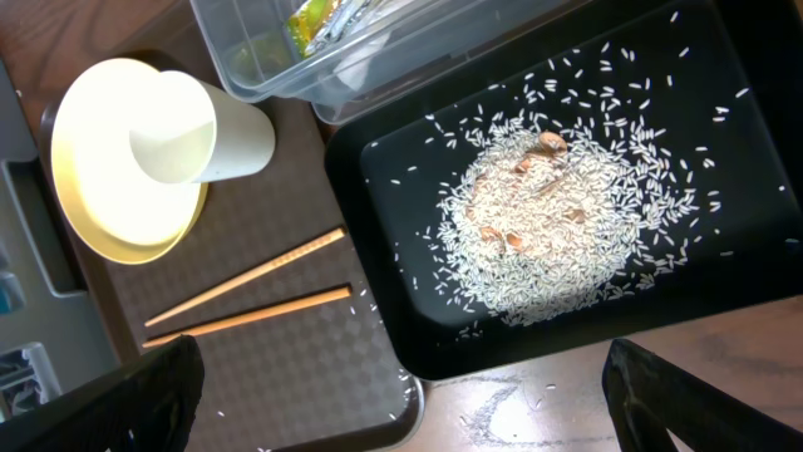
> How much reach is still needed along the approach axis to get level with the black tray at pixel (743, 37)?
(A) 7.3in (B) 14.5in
A
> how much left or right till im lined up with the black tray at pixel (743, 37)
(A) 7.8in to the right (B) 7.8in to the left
A
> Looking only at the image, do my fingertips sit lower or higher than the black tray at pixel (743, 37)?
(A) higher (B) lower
B
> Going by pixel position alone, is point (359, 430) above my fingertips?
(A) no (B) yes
A
